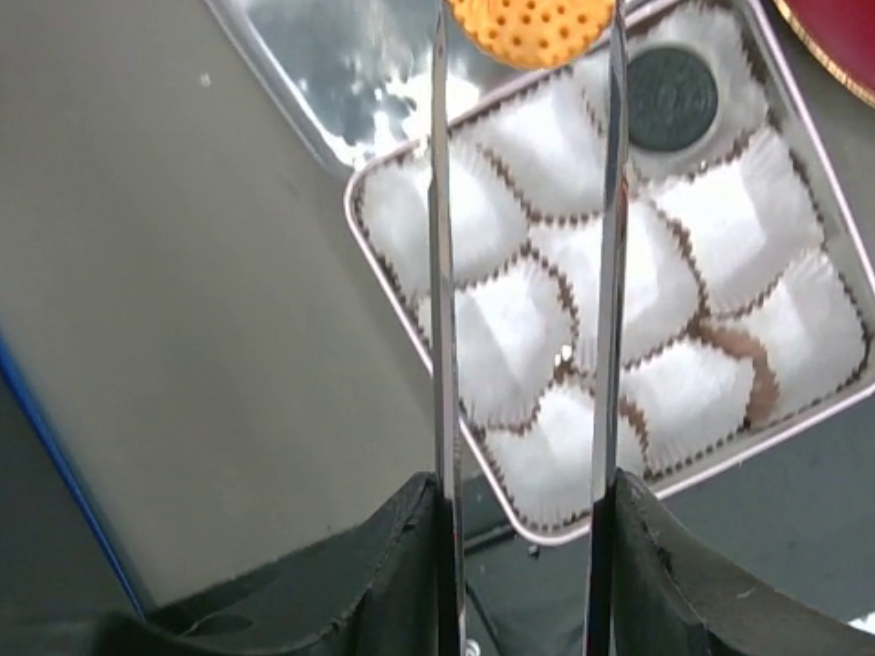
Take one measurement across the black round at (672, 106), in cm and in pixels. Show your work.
Actual span ≈ 4.4 cm
Edges: (672, 46), (672, 150)
Span in the image = 150 − 46 = 104 px
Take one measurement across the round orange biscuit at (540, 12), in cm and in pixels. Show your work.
Actual span ≈ 4.1 cm
Edges: (453, 12), (611, 12)
Span in the image = 611 − 453 = 158 px
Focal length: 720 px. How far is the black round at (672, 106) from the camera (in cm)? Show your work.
Distance from the camera = focal length × actual span ÷ span in the image = 720 × 4.4 ÷ 104 = 30.5 cm
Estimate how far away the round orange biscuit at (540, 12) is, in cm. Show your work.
Distance from the camera = focal length × actual span ÷ span in the image = 720 × 4.1 ÷ 158 = 18.7 cm
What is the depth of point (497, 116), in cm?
30.4
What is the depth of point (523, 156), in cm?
30.9
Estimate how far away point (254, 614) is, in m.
0.08
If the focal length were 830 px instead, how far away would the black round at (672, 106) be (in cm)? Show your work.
Distance from the camera = focal length × actual span ÷ span in the image = 830 × 4.4 ÷ 104 = 35.1 cm
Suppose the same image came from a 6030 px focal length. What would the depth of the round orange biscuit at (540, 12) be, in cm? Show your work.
Distance from the camera = focal length × actual span ÷ span in the image = 6030 × 4.1 ÷ 158 = 156.5 cm
